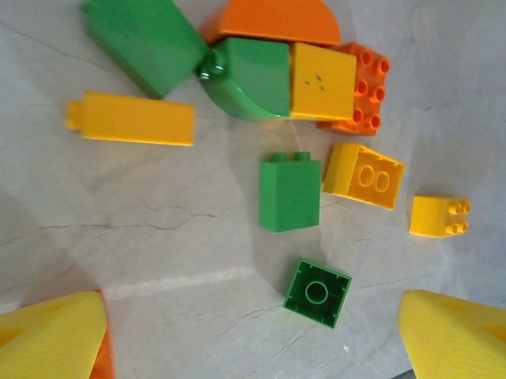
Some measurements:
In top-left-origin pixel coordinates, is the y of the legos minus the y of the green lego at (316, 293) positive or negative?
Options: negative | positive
negative
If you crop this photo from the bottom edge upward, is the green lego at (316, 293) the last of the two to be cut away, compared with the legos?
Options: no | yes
no
